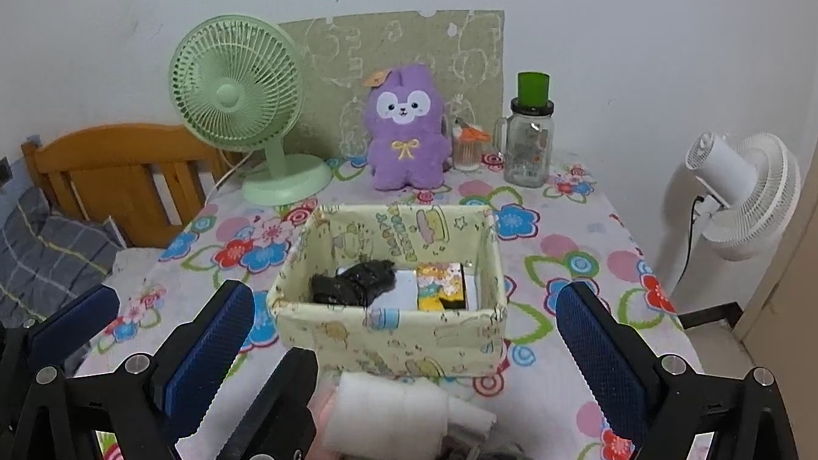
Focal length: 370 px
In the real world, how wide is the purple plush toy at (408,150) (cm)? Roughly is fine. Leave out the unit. 13
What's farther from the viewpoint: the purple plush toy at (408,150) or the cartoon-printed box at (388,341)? purple plush toy
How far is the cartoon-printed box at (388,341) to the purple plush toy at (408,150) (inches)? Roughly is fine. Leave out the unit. 14
